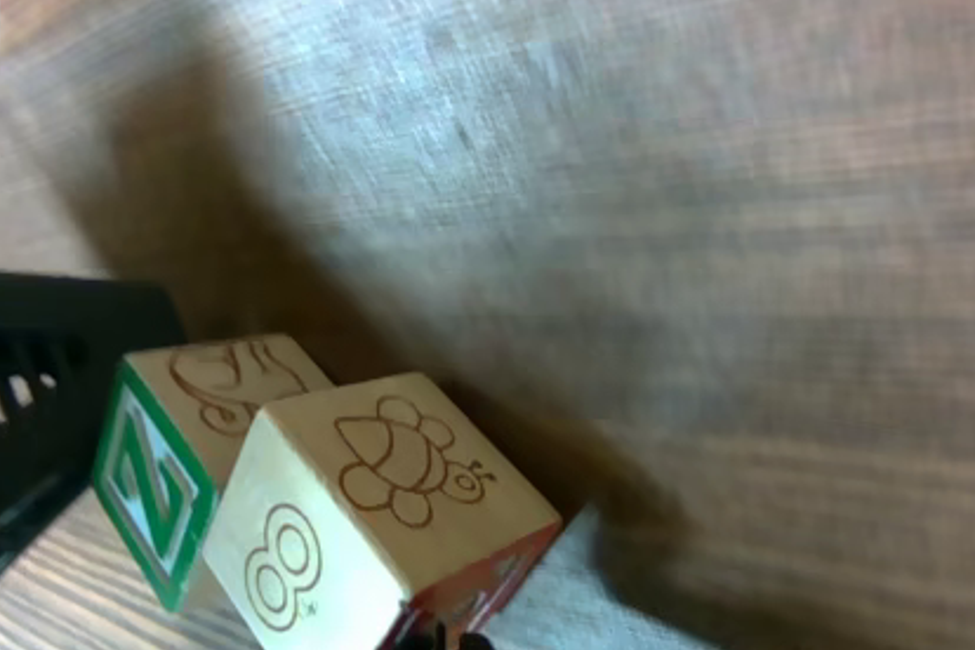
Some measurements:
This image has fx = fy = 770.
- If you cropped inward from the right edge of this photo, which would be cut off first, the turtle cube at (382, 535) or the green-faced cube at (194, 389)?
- The turtle cube.
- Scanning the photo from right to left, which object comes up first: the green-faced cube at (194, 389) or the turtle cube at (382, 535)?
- The turtle cube.
